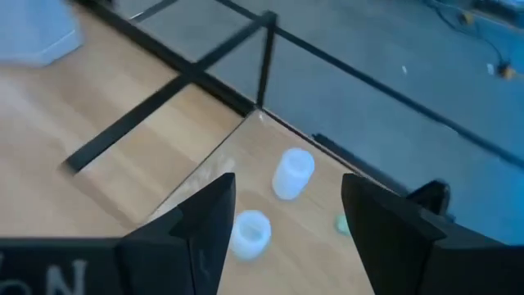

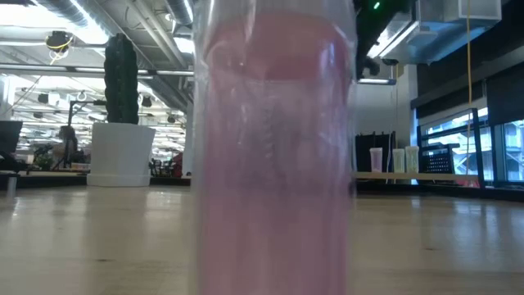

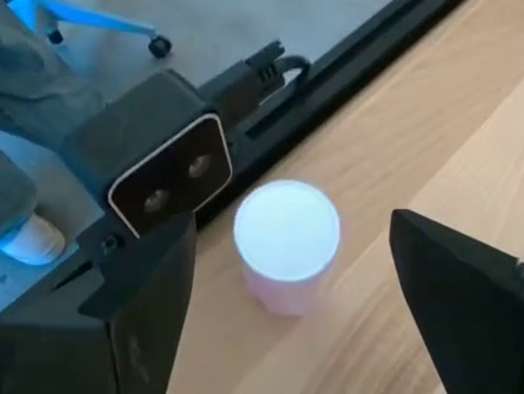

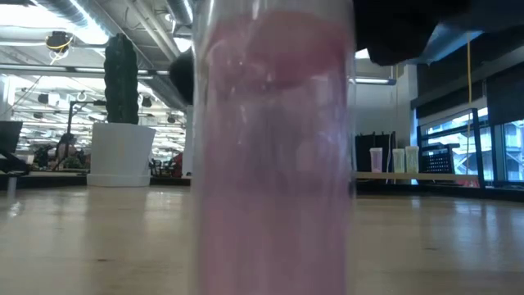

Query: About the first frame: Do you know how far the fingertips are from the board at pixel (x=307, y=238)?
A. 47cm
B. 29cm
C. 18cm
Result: C
